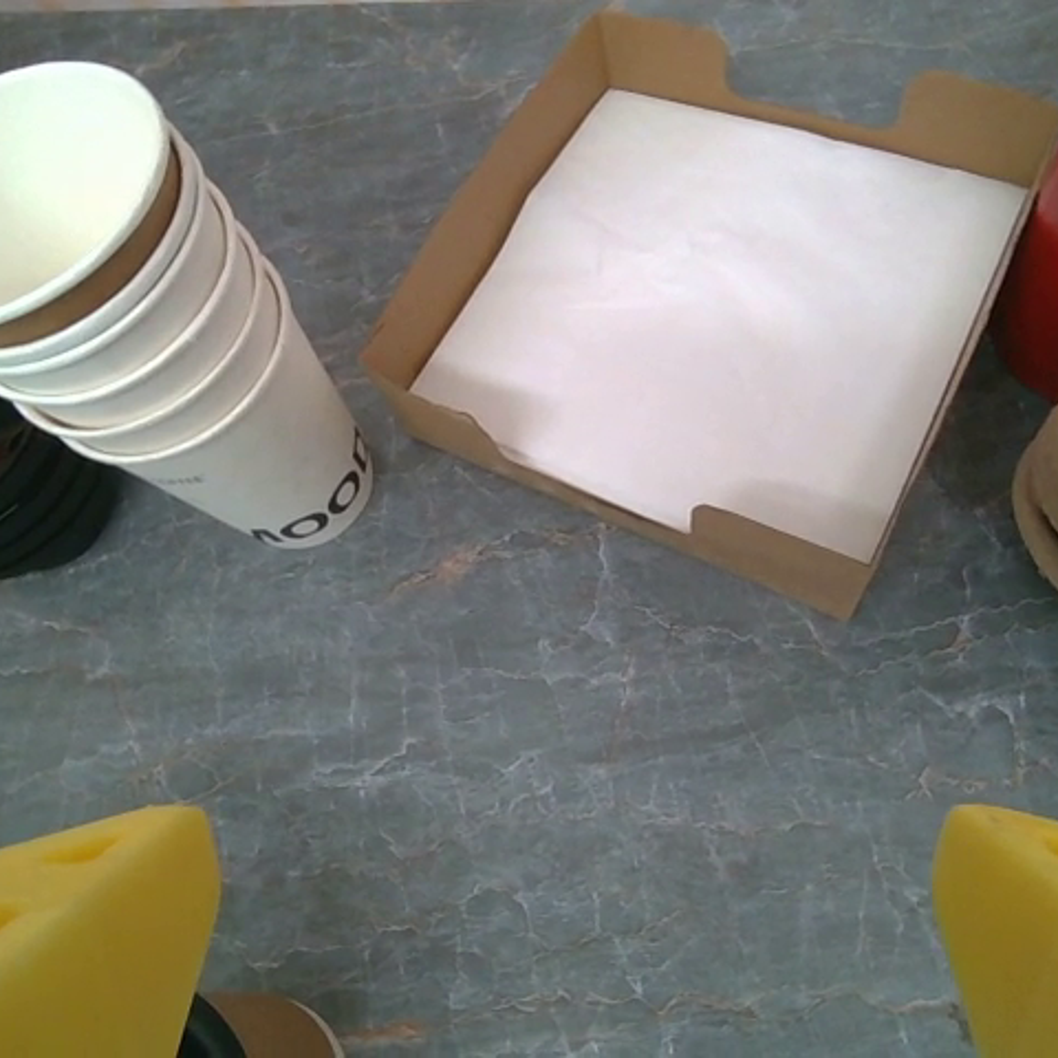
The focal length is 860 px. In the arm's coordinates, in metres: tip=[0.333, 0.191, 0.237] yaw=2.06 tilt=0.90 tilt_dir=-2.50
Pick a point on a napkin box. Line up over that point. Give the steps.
Napkin box: at (717, 287)
Spot straight below the gripper: (692, 897)
Gap right in the image ≈ 0.026 m
Gap up in the image ≈ 0.236 m
Image right, in the arm's axes = (cos(yaw), sin(yaw)) = (cos(2.06), sin(2.06)) = (-0.470, 0.883)
Image up, in the arm's axes = (-sin(yaw), cos(yaw)) = (-0.883, -0.470)
Move = gap right × image right + gap up × image up = 0.026 × (-0.470, 0.883) + 0.236 × (-0.883, -0.470) = (-0.221, -0.088) m
Goal = tip + move = (0.333, 0.191) + (-0.221, -0.088) = (0.112, 0.103) m
Length of the move = √((-0.221)² + (-0.088)²) = 0.238 m
Already lined up (within 0.02 m)? 0.238 ≥ 0.02, so no
